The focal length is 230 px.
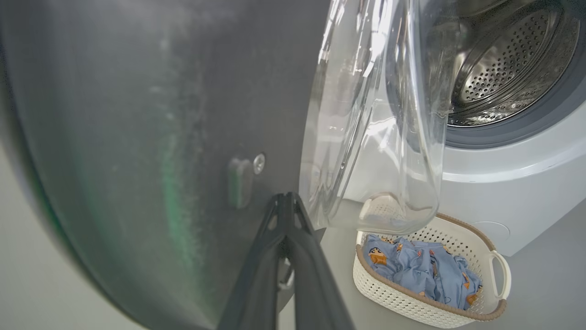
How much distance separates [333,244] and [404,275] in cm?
17.8

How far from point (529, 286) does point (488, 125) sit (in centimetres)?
41.9

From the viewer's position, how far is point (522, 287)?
19.73 inches

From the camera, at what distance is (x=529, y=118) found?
38.3cm

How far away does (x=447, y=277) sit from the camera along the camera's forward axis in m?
0.434

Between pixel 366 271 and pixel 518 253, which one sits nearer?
pixel 366 271

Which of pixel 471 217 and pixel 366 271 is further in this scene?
pixel 471 217

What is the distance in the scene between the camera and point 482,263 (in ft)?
1.471

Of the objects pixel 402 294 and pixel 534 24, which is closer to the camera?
pixel 402 294

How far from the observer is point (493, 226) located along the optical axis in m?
0.512

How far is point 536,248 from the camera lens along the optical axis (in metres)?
0.579

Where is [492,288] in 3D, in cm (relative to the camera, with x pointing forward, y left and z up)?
(40.4, -37.5, -24.3)

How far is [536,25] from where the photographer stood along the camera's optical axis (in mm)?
478

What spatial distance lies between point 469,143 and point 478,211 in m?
0.179

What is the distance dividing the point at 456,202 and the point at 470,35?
408 millimetres

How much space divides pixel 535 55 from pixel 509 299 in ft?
1.860

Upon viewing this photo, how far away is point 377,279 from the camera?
393mm

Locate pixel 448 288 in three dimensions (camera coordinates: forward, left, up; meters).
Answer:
(0.425, -0.302, -0.252)

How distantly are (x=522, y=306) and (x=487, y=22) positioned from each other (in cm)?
65.5

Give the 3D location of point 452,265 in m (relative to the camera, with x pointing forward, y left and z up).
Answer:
(0.448, -0.325, -0.218)

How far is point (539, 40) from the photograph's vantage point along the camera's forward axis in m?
0.489
